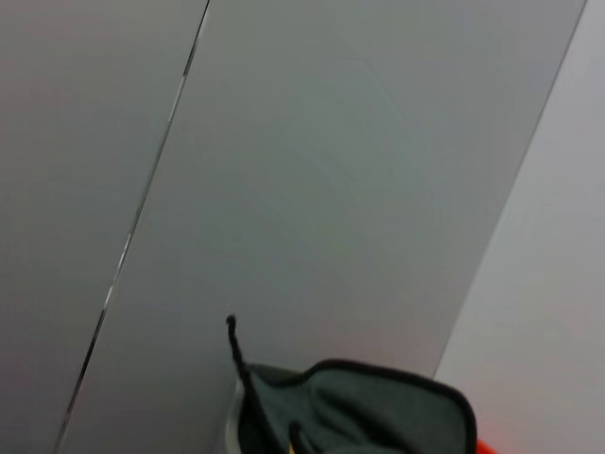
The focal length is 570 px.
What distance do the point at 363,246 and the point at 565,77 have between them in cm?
30.4

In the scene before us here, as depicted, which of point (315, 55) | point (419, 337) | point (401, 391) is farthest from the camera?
point (419, 337)

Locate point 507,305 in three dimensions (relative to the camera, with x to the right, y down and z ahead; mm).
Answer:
(217, 85, 631)

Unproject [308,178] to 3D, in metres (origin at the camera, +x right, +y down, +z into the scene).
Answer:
(0.000, -0.053, 0.601)

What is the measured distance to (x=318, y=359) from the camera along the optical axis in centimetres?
64.6

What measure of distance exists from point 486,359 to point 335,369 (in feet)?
0.68

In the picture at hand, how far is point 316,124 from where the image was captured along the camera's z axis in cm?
59.2

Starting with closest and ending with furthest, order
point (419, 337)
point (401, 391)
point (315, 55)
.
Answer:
1. point (401, 391)
2. point (315, 55)
3. point (419, 337)

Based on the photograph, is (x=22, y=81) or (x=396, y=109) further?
(x=396, y=109)

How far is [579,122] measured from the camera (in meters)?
0.62

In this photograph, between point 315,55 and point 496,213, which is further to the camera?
point 496,213

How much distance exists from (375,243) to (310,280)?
85 mm

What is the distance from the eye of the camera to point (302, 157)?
0.59 m

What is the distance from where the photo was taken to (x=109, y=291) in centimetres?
56.0

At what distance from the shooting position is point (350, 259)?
0.64 m

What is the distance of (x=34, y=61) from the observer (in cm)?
50.1

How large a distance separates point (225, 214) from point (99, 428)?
250 mm

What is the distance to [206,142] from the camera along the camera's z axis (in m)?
0.56

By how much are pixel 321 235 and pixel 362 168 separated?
8.5cm

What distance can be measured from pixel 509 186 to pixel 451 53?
6.81 inches

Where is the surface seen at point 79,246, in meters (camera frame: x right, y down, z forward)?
(-0.215, 0.017, 0.542)

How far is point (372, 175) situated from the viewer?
2.047ft

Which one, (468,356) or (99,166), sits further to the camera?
(468,356)
